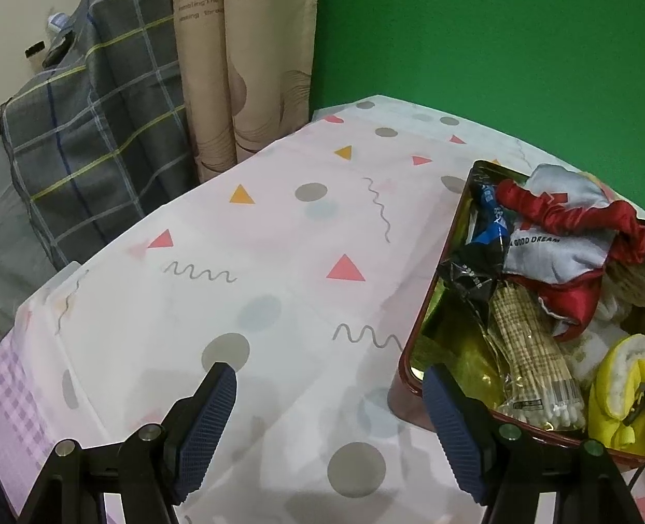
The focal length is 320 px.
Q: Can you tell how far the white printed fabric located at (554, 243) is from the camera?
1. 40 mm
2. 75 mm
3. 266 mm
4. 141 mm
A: 4
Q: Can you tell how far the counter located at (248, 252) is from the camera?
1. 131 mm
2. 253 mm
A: 2
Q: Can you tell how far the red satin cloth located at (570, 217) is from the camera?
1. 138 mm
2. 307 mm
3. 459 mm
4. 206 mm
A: 1
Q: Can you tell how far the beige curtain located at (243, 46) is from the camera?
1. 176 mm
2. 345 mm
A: 2
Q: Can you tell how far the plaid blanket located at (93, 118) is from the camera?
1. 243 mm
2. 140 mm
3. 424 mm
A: 3
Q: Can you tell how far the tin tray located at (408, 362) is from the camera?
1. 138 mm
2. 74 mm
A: 1
